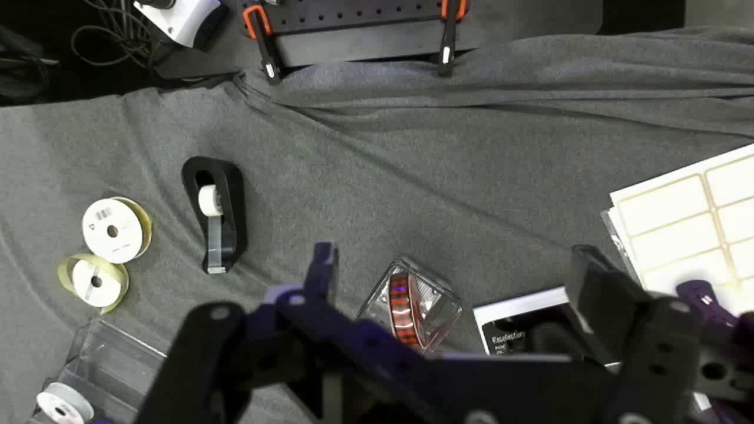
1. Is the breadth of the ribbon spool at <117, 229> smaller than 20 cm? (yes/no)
Yes
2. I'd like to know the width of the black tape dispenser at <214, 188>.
6.5 cm
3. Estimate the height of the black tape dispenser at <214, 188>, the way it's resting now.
6.9 cm
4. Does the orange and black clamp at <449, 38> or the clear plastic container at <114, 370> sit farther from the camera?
The clear plastic container
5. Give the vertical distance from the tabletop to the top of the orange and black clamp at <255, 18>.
2.7 cm
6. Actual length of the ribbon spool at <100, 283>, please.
11.1 cm
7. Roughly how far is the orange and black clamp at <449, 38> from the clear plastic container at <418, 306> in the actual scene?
33.4 cm
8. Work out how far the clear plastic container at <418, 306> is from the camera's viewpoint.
52.5 cm
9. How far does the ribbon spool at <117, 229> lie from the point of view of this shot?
65.8 cm
